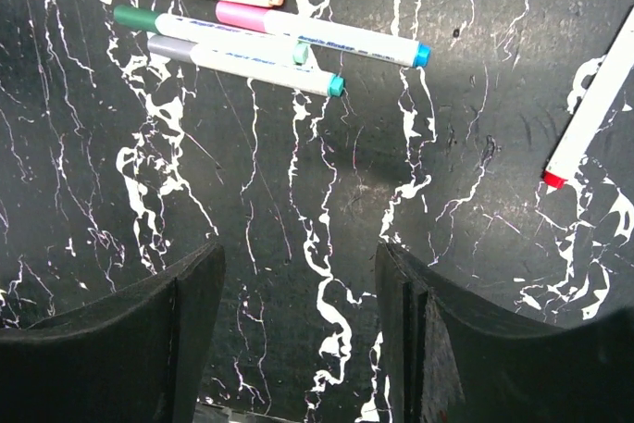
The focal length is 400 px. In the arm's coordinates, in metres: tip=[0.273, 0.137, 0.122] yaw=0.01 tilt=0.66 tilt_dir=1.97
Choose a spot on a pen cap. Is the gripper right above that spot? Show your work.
Pen cap: at (245, 16)
Going straight down, the gripper lands at: (352, 187)
Offset right in the picture ≈ -0.060 m
Offset up in the picture ≈ 0.099 m
Picture right, in the arm's axes = (cos(yaw), sin(yaw)) = (cos(0.01), sin(0.01)) = (1.000, 0.010)
Picture up, in the arm's axes = (-sin(yaw), cos(yaw)) = (-0.010, 1.000)
Move = offset right * picture right + offset up * picture up = -0.060 * (1.000, 0.010) + 0.099 * (-0.010, 1.000) = (-0.061, 0.098) m
Goal = tip + move = (0.273, 0.137) + (-0.061, 0.098) = (0.212, 0.235) m
Length of the move = sqrt((-0.061)^2 + 0.098^2) = 0.115 m
Lined up (within 0.02 m)? 0.115 >= 0.02, so no
